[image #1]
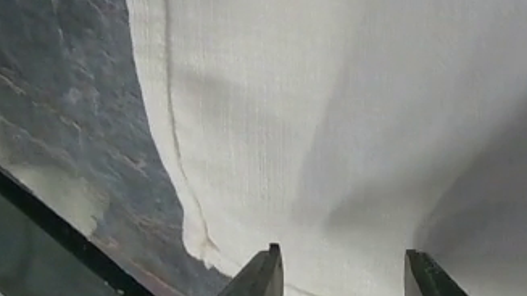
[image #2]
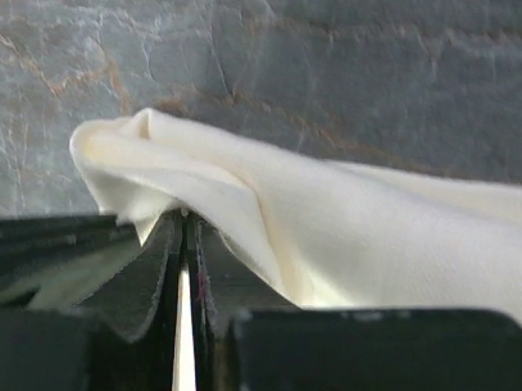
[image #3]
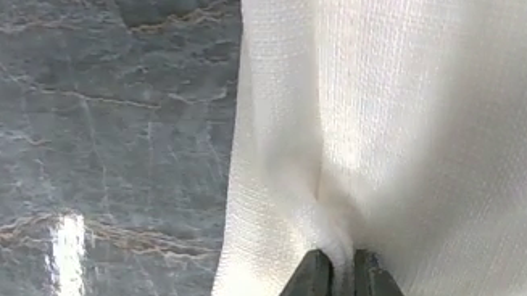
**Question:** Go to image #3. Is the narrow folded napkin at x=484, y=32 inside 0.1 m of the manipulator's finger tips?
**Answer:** yes

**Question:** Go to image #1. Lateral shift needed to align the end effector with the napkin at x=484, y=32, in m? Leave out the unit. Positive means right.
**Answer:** +0.026

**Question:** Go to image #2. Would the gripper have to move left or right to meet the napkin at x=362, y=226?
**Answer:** right

